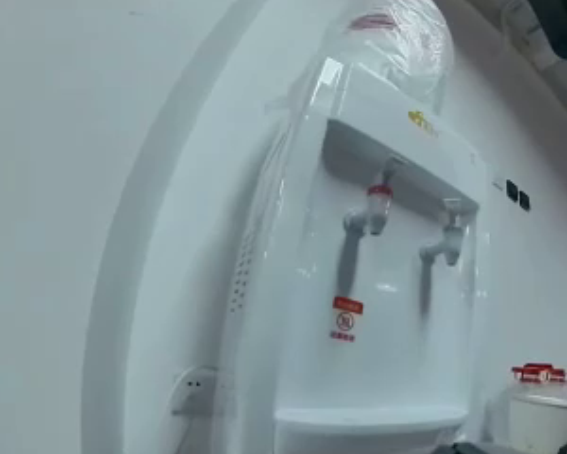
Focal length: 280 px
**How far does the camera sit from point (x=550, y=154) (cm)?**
142.4

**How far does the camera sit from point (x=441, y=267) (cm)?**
33.2

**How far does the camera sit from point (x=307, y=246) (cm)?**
28.9

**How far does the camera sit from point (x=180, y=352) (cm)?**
59.3

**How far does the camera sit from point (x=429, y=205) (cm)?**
35.8

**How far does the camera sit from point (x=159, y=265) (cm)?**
65.4

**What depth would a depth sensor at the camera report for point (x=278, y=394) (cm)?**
23.1

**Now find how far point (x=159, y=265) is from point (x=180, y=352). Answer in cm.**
19.4

